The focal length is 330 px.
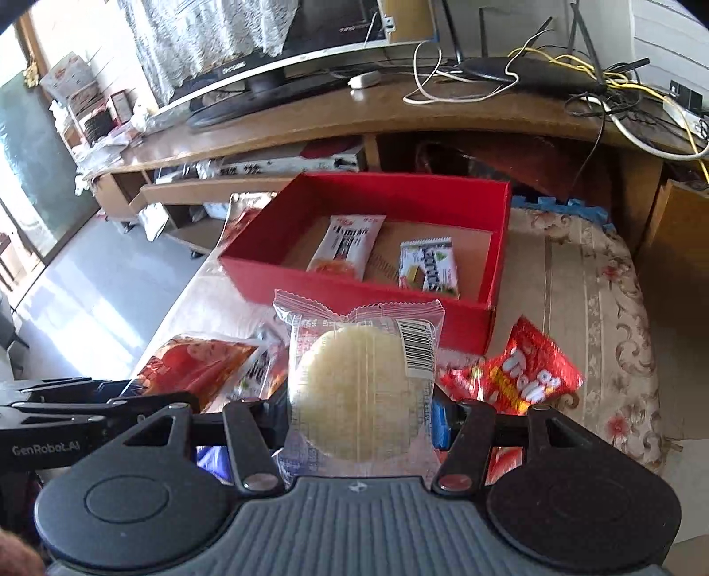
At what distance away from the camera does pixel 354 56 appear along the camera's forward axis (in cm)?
64.8

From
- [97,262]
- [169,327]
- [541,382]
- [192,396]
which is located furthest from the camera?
[97,262]

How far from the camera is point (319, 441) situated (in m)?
0.106

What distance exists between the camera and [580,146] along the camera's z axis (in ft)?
1.298

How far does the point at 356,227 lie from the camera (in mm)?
393

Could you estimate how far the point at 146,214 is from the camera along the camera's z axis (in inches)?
36.23

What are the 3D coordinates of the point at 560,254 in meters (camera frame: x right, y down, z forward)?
(0.231, -0.061, 0.320)

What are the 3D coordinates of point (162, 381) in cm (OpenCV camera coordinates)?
(-11.1, 4.2, 16.4)

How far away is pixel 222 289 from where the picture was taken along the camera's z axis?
40.8 centimetres

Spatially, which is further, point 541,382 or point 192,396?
point 541,382

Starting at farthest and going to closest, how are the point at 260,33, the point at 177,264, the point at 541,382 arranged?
the point at 177,264
the point at 260,33
the point at 541,382

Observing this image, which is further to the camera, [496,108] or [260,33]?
[260,33]

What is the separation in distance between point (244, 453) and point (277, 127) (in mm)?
485

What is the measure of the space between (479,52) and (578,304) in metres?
0.536

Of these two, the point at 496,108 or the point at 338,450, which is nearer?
the point at 338,450

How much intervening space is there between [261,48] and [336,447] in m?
0.746

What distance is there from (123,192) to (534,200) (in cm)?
131.5

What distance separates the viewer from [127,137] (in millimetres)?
840

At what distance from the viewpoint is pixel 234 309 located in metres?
0.379

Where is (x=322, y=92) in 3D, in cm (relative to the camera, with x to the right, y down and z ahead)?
(-6.5, -42.0, 54.3)

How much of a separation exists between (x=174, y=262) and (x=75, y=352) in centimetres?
60.1

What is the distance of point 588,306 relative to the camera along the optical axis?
271 millimetres

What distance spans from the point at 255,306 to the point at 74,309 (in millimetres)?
1484
